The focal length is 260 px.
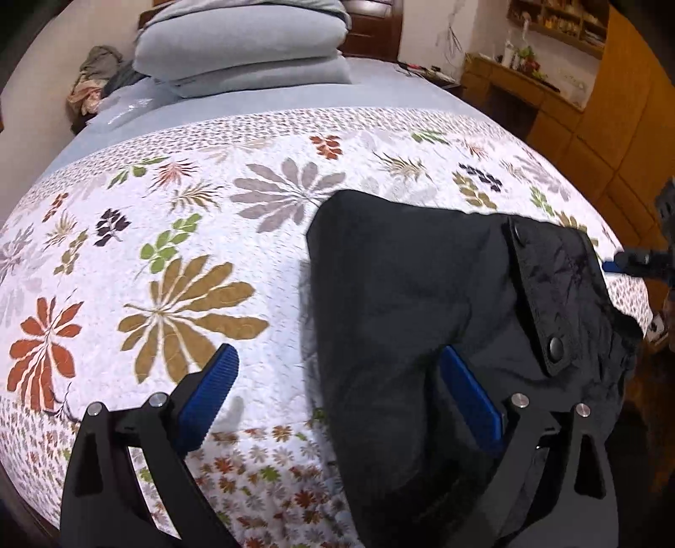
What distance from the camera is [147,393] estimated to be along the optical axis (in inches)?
5.64

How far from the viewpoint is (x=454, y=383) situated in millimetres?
87

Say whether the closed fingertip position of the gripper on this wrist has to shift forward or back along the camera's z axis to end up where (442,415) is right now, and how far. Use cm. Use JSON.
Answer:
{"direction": "back", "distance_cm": 3.8}

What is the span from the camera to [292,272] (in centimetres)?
24.0

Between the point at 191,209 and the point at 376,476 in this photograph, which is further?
the point at 191,209

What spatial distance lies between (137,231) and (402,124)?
55.9 cm

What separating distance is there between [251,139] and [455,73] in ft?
7.221

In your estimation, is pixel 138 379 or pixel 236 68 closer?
pixel 138 379

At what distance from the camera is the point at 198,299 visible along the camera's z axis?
0.205 meters

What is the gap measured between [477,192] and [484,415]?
37.7cm

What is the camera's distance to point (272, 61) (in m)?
0.595

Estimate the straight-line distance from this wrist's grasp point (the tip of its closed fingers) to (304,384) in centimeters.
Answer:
6.6

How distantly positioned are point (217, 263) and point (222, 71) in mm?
772

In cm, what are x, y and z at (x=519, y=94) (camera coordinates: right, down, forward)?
(133.3, -135.1, 120.0)

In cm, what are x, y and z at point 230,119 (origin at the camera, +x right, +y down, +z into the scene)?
(-25.5, -37.1, 49.0)

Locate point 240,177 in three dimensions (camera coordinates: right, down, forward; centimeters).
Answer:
(-14.5, -14.6, 34.2)

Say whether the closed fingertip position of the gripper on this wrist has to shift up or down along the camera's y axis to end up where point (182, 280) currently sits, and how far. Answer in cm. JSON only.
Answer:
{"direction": "up", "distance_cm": 3.1}

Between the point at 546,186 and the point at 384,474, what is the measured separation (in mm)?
618

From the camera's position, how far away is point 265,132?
45.4cm

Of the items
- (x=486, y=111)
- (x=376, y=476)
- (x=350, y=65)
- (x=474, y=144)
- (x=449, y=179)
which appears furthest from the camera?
(x=486, y=111)

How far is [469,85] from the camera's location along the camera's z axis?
5.100 feet

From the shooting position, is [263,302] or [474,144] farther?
[474,144]

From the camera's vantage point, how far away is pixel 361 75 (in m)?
0.860

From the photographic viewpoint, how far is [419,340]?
0.121m

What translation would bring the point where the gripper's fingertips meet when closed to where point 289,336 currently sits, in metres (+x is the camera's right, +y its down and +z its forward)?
(-0.039, 0.012, 0.069)

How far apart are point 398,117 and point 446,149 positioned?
0.185 m

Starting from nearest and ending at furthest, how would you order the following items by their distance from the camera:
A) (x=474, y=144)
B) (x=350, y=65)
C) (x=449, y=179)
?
(x=449, y=179)
(x=474, y=144)
(x=350, y=65)
